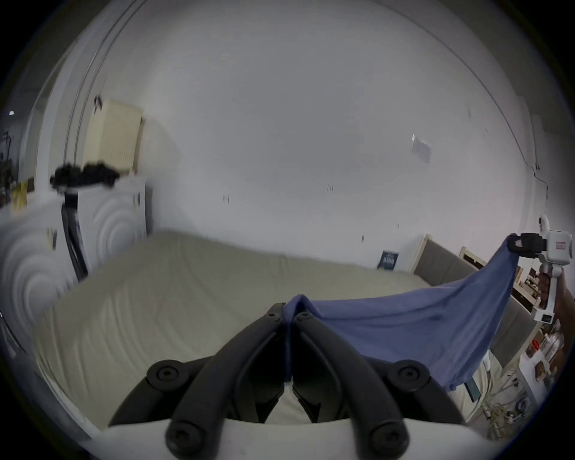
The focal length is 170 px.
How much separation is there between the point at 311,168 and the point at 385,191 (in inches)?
22.06

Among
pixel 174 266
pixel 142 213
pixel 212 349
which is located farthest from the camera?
pixel 142 213

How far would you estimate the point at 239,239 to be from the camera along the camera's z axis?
1135 mm

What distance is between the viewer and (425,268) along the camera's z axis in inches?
40.84

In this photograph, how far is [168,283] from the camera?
1.830ft

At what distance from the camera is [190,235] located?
3.342ft

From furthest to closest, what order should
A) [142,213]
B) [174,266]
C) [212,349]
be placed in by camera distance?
[142,213] > [174,266] > [212,349]

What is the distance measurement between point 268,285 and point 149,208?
1131 mm

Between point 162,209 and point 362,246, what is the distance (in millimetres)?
1534

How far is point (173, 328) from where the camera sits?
15.39 inches

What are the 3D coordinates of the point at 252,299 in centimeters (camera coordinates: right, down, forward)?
(-13.9, 27.1, 62.1)

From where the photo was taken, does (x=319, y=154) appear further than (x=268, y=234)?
No

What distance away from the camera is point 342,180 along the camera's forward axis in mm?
1033

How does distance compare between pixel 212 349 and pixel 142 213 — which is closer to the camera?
pixel 212 349

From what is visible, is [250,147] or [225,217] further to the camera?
[225,217]

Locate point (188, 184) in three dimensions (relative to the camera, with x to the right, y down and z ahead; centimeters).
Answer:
(-67.8, -31.7, 101.1)

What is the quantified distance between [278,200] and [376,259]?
2.891 ft

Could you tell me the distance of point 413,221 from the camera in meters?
1.130

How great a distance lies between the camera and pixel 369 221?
112.3 cm

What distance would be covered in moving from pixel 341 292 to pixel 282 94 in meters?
1.207

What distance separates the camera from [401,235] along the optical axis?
1165 mm

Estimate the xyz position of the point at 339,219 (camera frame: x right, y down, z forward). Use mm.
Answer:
(352, -72, 1114)

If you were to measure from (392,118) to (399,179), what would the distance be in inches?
17.99
